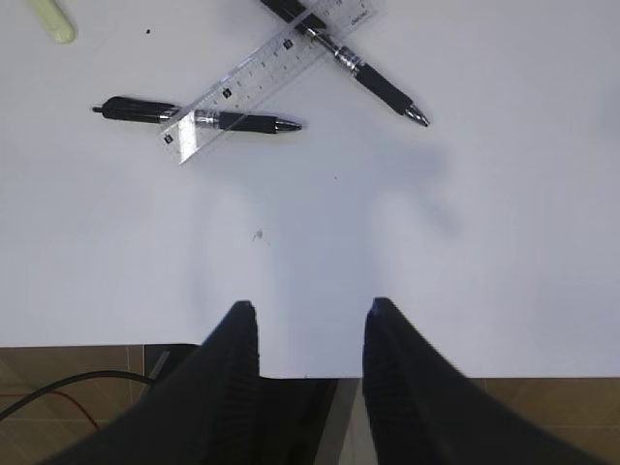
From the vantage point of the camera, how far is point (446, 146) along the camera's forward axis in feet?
0.96

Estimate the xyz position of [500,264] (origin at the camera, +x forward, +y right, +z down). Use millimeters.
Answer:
(290, 114, 31)

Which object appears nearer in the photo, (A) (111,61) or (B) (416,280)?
(B) (416,280)

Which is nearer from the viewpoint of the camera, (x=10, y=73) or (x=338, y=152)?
(x=338, y=152)

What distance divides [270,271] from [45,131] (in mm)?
194

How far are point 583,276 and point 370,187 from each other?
5.32 inches

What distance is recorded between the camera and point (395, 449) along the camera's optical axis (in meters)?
0.09

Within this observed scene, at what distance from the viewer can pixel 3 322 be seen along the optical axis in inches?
14.06

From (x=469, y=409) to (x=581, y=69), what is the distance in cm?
27.0

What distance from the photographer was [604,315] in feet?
0.92

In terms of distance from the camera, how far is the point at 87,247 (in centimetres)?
34.2

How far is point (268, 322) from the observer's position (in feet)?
1.04

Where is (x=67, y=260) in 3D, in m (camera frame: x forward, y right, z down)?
(0.345, -0.176, 0.033)

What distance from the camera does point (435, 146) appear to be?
0.29 metres

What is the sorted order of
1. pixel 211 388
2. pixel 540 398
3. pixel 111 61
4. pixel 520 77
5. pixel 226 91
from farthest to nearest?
pixel 540 398
pixel 111 61
pixel 226 91
pixel 520 77
pixel 211 388

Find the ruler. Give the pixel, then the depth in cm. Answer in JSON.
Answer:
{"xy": [266, 73], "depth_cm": 30.4}

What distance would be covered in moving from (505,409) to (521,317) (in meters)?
0.24

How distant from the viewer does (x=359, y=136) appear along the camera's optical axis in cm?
30.3
